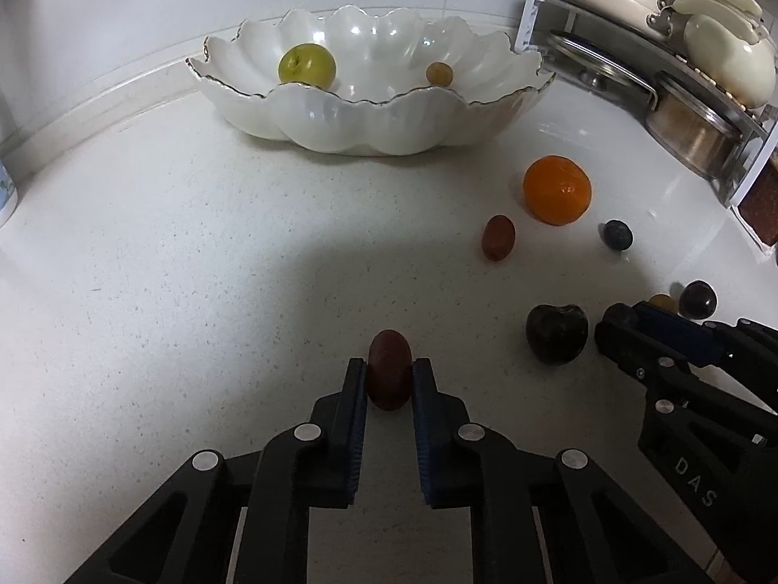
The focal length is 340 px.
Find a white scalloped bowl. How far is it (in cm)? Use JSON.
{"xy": [381, 107], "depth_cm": 14.6}
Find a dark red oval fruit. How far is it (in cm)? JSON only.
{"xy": [390, 380], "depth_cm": 11.6}
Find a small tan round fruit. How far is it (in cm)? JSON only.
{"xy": [439, 75], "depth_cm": 27.4}
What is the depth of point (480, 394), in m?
0.131
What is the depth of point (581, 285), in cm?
16.9
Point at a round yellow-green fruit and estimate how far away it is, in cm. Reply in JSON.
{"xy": [308, 63], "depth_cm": 22.3}
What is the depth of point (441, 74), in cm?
27.3
